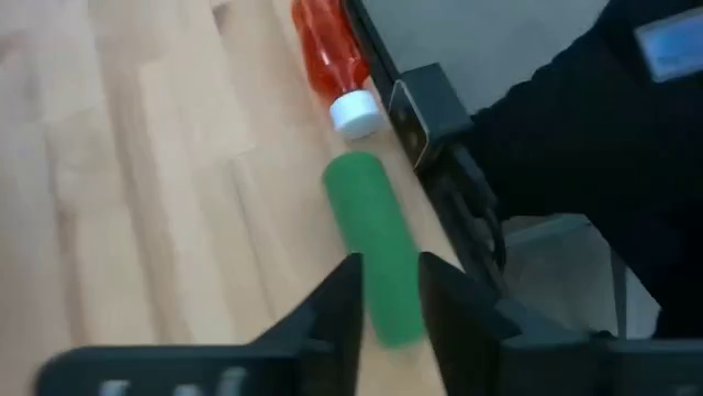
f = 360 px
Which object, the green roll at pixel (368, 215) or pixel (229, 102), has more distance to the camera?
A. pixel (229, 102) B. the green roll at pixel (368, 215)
A.

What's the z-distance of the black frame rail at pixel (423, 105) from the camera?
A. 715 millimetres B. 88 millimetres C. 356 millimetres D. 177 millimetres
D.

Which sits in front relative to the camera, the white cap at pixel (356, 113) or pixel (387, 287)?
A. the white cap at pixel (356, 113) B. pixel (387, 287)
B.

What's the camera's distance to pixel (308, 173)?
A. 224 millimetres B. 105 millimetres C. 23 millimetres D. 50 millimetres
A.

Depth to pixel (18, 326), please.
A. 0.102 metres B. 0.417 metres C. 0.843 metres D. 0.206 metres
D.

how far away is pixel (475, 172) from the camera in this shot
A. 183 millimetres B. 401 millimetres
A.

